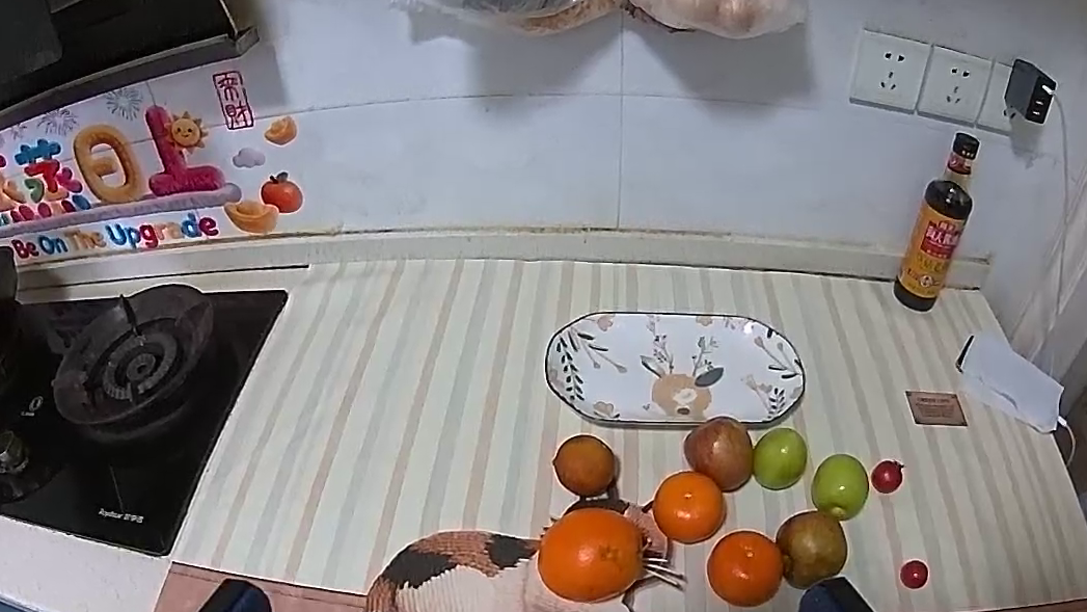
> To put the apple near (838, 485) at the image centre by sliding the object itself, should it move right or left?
left
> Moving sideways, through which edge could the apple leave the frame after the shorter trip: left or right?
right
